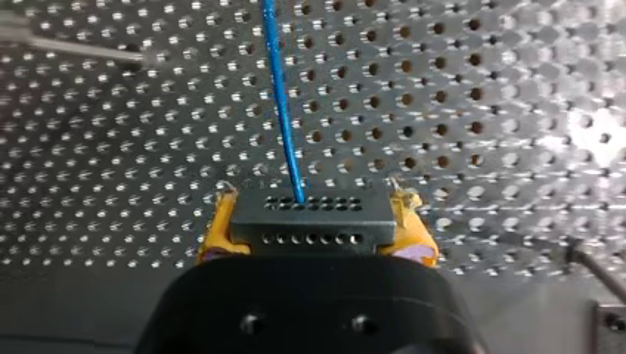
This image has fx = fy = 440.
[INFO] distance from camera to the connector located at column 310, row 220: 11.4 cm
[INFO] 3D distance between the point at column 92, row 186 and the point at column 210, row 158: 10.1 cm
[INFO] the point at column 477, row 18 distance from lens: 25.8 cm
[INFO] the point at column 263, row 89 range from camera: 29.4 cm
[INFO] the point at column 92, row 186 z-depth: 33.8 cm
